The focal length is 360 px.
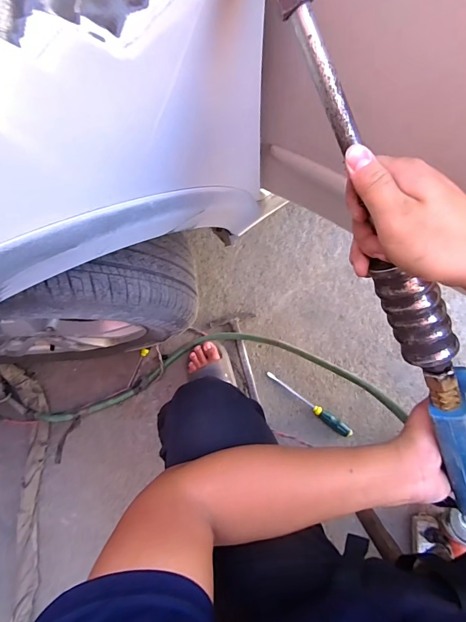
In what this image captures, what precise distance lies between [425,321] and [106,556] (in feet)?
1.022

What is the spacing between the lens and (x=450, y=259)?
8.98 inches

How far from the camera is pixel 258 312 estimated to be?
95.9 centimetres

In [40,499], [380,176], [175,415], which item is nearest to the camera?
[380,176]

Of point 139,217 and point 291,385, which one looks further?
point 291,385

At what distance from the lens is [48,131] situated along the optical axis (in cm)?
27.0

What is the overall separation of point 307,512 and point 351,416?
0.602m

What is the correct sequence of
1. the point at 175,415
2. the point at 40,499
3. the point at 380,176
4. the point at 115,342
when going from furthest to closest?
1. the point at 40,499
2. the point at 115,342
3. the point at 175,415
4. the point at 380,176

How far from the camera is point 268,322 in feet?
3.126

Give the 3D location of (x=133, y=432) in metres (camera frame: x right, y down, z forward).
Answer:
(-0.250, 0.307, 0.911)

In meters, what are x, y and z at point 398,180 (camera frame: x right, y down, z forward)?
(0.110, -0.087, 0.241)

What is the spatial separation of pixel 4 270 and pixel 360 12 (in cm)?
35.6

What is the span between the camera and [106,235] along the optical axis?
355 millimetres

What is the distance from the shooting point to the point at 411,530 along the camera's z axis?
2.753 ft

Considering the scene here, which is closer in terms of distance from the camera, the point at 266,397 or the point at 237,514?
the point at 237,514

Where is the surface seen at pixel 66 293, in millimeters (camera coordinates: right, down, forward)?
(-203, -21, 439)

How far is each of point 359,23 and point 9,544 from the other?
1186mm

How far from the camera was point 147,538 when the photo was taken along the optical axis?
28.7 cm

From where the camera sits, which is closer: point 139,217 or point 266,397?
point 139,217

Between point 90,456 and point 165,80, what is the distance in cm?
88.8

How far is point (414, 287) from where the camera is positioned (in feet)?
0.922

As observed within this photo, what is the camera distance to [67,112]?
26.3cm

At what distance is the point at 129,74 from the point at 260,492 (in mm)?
373
